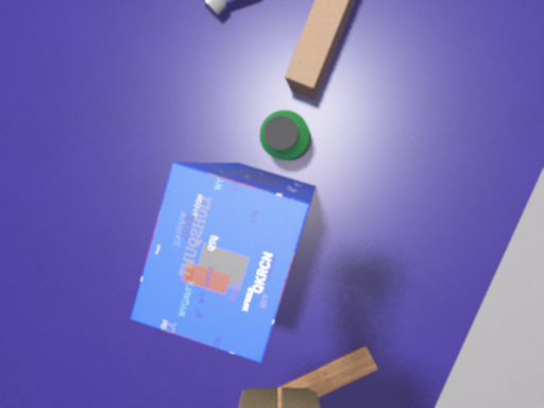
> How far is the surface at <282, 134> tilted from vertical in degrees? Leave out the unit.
90
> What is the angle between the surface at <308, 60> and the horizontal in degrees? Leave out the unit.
0
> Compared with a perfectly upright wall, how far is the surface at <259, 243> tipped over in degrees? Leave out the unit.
90
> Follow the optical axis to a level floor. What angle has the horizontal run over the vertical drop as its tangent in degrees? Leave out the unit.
8
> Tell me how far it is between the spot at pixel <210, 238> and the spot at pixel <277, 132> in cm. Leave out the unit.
15
